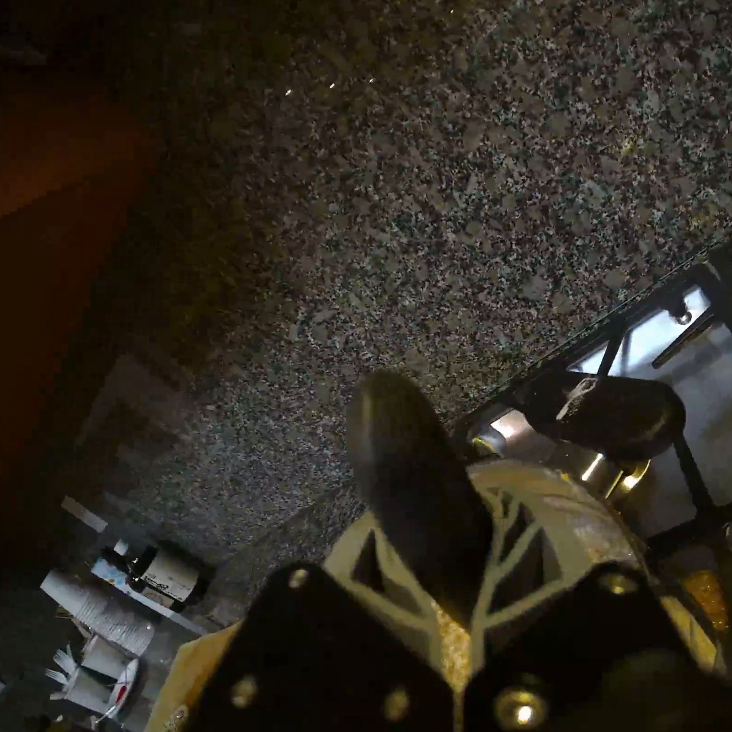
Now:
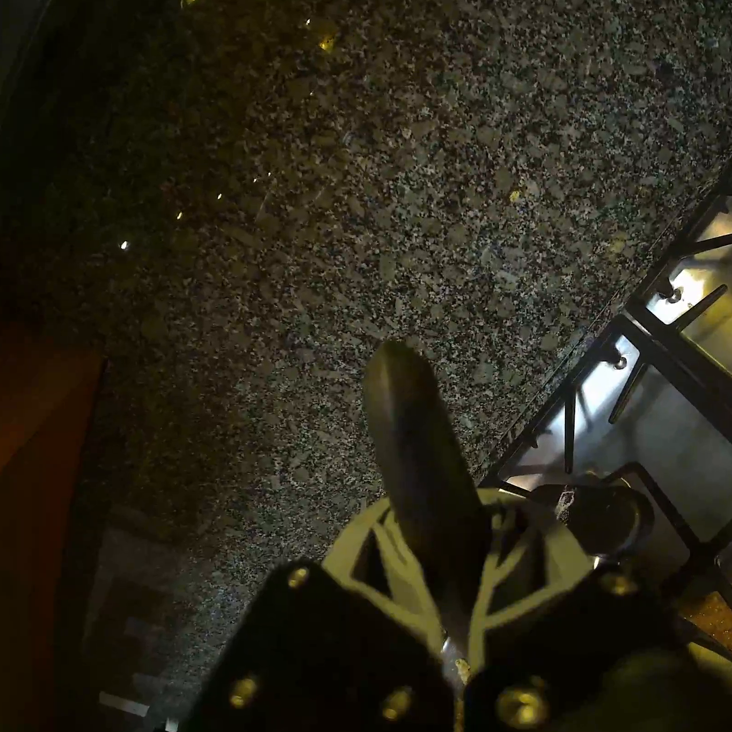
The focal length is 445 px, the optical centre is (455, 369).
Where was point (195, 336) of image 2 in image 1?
[259, 151]
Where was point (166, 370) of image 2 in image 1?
[222, 179]
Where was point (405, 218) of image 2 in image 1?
[509, 88]
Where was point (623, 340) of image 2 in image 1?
[695, 293]
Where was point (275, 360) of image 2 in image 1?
[330, 202]
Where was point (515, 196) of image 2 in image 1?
[632, 102]
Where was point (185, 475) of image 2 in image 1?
[209, 296]
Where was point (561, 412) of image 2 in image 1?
[600, 353]
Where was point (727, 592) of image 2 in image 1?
[725, 568]
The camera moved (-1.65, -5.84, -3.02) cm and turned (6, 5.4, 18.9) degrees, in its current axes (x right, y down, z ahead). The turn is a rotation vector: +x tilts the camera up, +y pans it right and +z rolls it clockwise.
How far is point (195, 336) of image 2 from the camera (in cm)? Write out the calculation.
In image 1: (259, 151)
Lens distortion: too large to triangulate
Depth by eye ≈ 44.5 cm
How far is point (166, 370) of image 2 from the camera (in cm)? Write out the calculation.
In image 1: (222, 179)
Lens distortion: too large to triangulate
Depth by eye ≈ 45.7 cm
